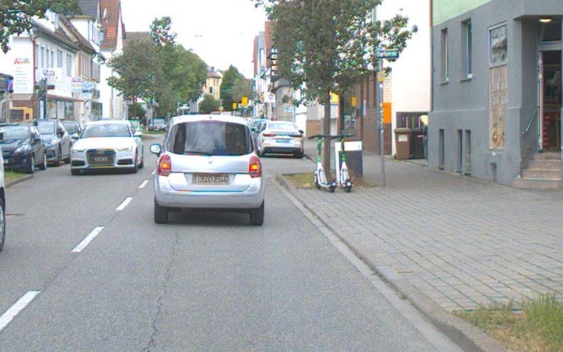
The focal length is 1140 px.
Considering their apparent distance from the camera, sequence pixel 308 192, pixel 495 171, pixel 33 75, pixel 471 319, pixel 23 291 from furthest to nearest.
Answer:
pixel 33 75 > pixel 495 171 > pixel 308 192 > pixel 23 291 > pixel 471 319

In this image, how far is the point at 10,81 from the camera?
51.0 metres

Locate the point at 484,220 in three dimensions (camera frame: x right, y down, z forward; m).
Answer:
(3.04, 0.63, 17.59)

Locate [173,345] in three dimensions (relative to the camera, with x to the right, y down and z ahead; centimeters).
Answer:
(-75, 112, 796)

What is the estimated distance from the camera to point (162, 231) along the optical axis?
52.5 feet

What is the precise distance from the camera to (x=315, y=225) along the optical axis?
1732 centimetres

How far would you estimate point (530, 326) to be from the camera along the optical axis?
27.9 ft

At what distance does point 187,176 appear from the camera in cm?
1622

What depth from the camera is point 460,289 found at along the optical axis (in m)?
10.6

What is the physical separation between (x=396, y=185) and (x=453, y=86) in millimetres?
6528

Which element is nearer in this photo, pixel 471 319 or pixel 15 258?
pixel 471 319

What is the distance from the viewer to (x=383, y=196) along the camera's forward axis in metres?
22.9

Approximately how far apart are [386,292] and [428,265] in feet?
6.48

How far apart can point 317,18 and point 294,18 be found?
0.67 metres

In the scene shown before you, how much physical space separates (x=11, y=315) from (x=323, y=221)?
941 cm

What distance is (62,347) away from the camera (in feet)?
25.6

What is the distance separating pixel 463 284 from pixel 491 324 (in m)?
2.43

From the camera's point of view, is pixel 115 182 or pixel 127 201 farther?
pixel 115 182

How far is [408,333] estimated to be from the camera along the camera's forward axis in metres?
8.68

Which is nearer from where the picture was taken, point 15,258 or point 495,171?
point 15,258

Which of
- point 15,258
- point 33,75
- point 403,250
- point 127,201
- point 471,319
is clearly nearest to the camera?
point 471,319

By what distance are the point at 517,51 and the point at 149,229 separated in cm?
1146

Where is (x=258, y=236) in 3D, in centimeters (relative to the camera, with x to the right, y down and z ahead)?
(-32, 78, 1558)
